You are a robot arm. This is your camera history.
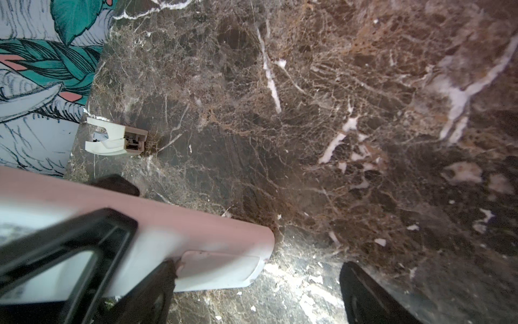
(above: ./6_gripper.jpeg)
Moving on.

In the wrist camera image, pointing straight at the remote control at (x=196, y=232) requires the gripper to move up.
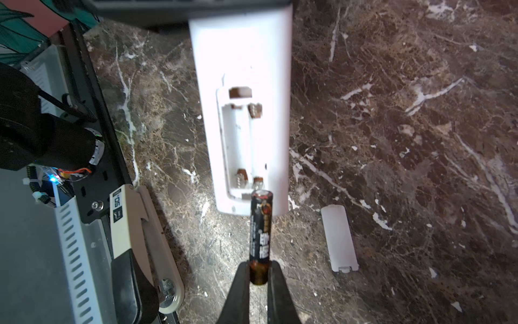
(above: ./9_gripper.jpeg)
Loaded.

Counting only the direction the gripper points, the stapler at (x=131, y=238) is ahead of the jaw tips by 3.3 inches.
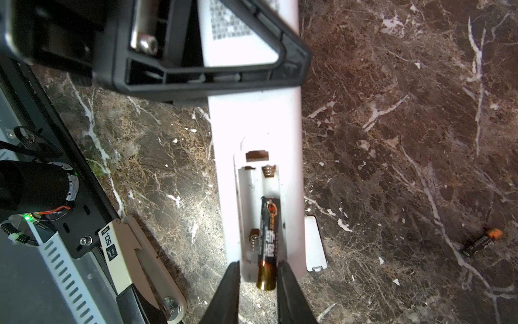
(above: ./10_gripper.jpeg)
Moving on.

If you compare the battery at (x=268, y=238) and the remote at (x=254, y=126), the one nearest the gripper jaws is the battery.
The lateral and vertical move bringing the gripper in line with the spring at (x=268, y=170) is 0.3 inches to the right and 1.6 inches up.
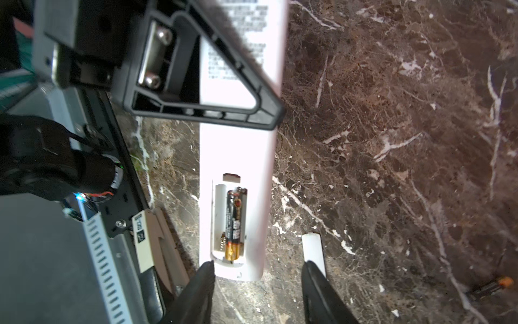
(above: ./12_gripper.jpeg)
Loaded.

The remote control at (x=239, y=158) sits 2.3 inches from the gripper's fingertips.
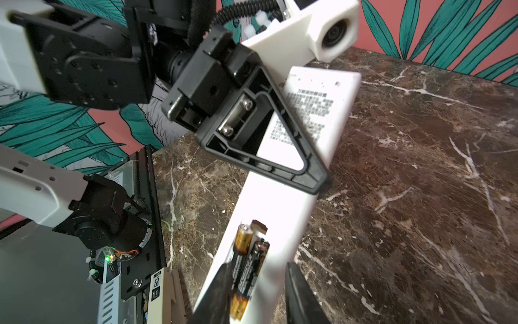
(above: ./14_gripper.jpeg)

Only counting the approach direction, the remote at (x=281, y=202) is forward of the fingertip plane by 1.2 inches.
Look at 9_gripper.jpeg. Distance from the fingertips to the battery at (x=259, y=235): 0.9 inches.
